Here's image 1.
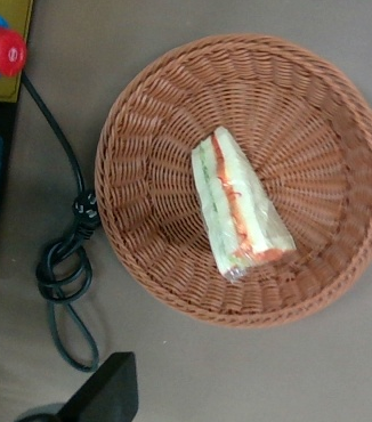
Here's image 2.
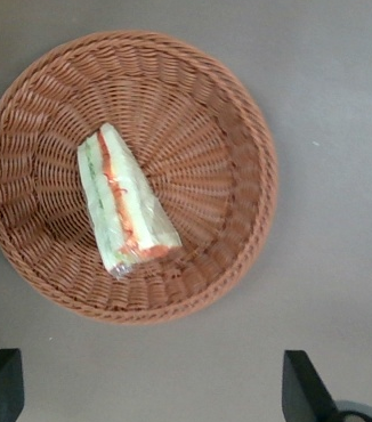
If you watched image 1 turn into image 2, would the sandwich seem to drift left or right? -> left
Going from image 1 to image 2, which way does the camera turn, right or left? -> right
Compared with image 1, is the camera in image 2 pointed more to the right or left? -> right
